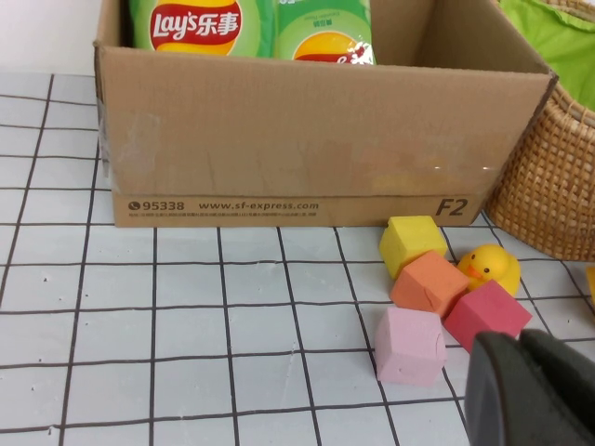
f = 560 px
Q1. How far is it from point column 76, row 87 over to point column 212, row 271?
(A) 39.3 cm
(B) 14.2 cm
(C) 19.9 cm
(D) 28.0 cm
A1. D

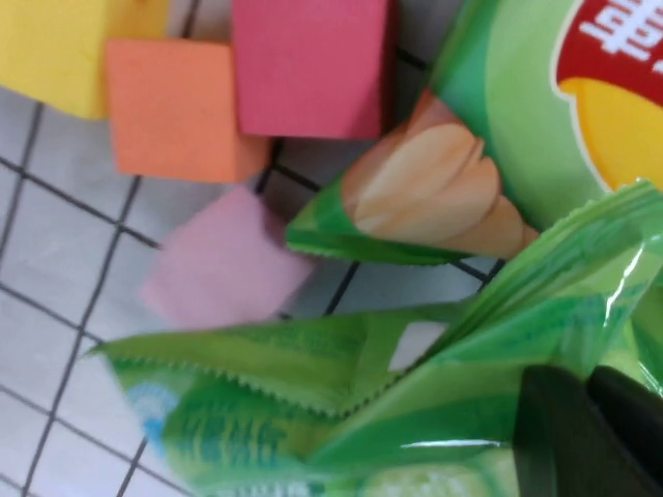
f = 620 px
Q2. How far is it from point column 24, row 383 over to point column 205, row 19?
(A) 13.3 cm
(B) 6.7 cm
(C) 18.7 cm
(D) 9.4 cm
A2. C

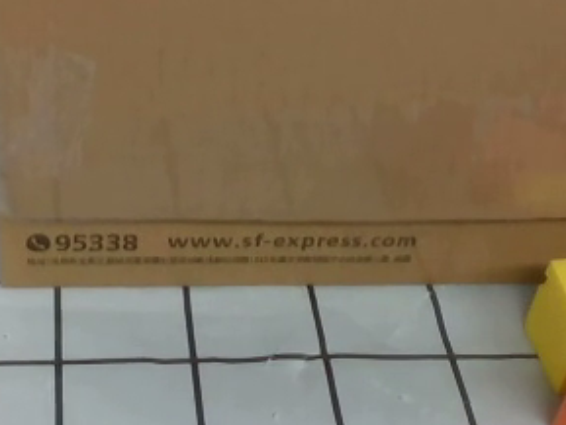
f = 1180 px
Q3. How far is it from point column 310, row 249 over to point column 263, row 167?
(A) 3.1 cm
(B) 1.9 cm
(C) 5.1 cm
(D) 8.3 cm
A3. C

